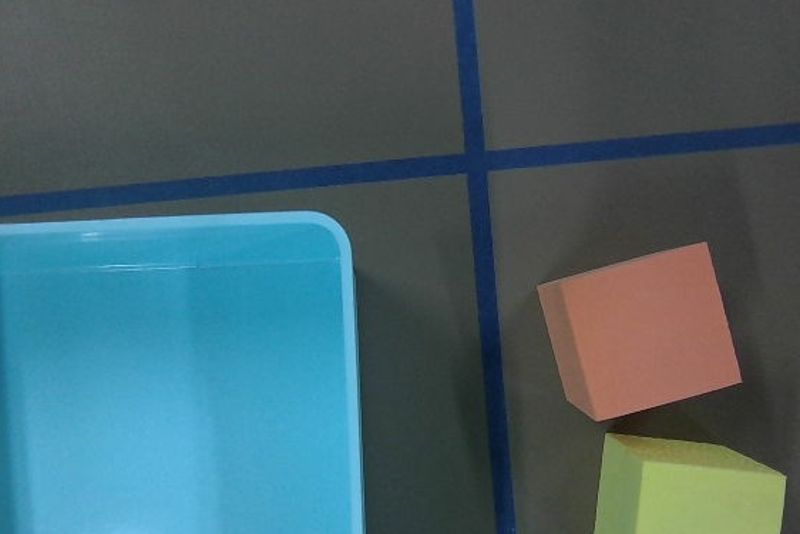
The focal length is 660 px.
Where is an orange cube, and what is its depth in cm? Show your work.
Position in the image: (639, 336)
Endpoints: (621, 262), (659, 405)
Size in pixels = sqrt((659 - 621)**2 + (405 - 262)**2) = 148 px
True size ~ 6.2 cm
Distance = focal length * true size / size in pixels = 660 * 6.2 / 148 = 27.6 cm
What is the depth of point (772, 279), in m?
0.327
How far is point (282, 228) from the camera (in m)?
0.252
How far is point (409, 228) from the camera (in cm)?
33.2
